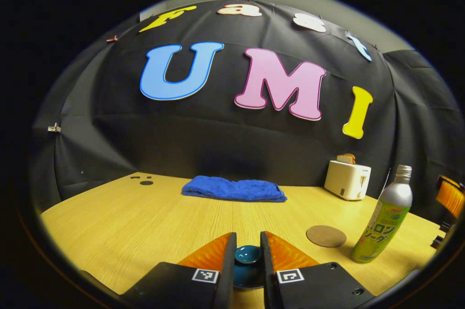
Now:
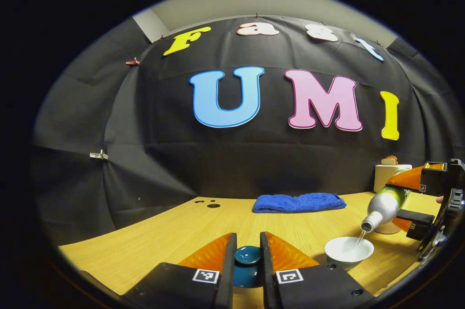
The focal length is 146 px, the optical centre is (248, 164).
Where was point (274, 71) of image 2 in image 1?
[235, 48]
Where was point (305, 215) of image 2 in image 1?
[235, 204]
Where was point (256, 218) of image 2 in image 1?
[182, 201]
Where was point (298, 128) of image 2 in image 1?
[244, 107]
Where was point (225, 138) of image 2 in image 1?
[165, 111]
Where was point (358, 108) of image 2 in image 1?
[321, 97]
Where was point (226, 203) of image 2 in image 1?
[160, 181]
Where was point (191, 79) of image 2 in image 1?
[148, 53]
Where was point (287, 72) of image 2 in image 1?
[248, 50]
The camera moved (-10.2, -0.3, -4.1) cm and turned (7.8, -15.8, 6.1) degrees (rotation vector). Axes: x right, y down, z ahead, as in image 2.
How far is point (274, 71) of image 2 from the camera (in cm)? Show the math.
Match in image 1: (235, 48)
Lens distortion: too large to triangulate
Estimated depth ≈ 53.5 cm
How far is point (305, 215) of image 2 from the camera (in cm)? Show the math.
Match in image 1: (235, 204)
Lens distortion: too large to triangulate
Estimated depth ≈ 45.9 cm
